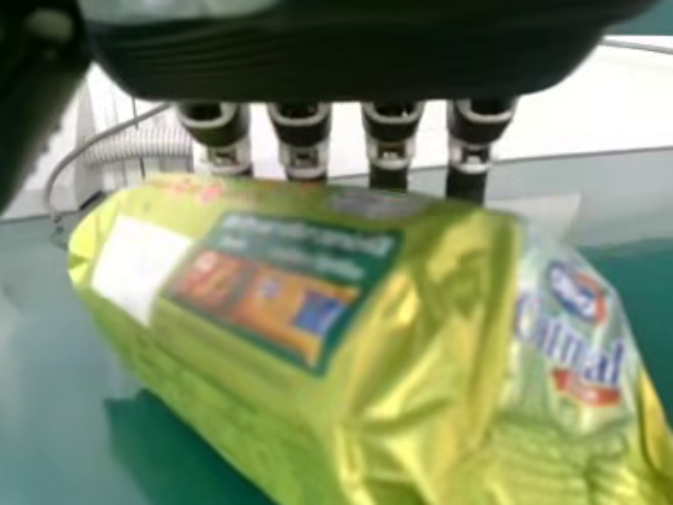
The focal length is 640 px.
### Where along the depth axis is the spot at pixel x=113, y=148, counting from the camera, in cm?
Approx. 51.2cm.

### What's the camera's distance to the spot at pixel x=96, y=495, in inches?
Approx. 6.2in.

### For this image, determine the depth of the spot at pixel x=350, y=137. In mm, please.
Approx. 479mm.

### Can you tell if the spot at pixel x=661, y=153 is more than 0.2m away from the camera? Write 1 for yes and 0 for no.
1

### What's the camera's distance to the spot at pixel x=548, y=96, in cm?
Approx. 49.7cm.

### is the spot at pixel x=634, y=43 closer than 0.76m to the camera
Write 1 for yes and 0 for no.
1

